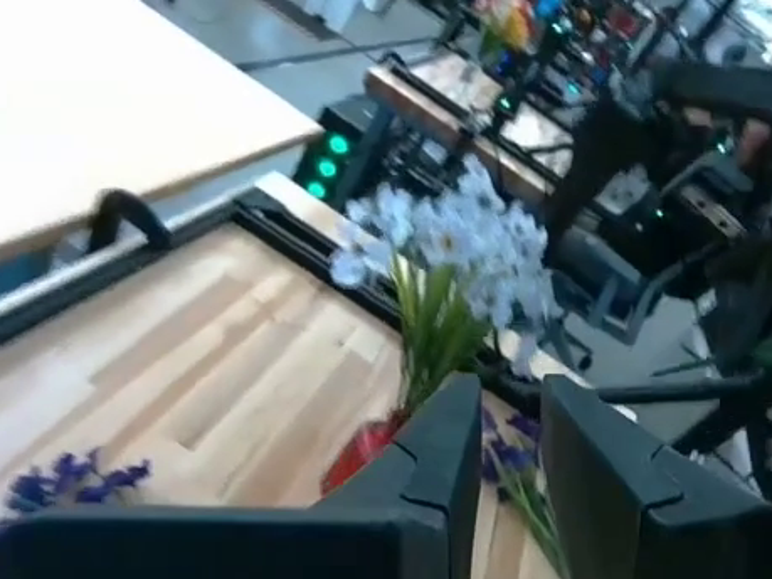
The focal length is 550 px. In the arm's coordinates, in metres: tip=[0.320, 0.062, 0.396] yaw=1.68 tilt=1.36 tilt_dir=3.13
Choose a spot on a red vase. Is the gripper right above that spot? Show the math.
Red vase: at (375, 431)
Where the gripper would land: below the picture
Offset right in the picture ~ 0.063 m
Offset up in the picture ~ 0.272 m
Picture right, in the arm's axes = (cos(yaw), sin(yaw)) = (cos(1.68), sin(1.68)) = (-0.109, 0.994)
Picture up, in the arm's axes = (-sin(yaw), cos(yaw)) = (-0.994, -0.109)
Move = offset right * picture right + offset up * picture up = 0.063 * (-0.109, 0.994) + 0.272 * (-0.994, -0.109) = (-0.277, 0.033) m
New position = tip + move = (0.320, 0.062) + (-0.277, 0.033) = (0.043, 0.095) m
Distance to move = sqrt((-0.277)**2 + 0.033**2) = 0.279 m
Lined up (within 0.02 m)? 0.279 >= 0.02, so no
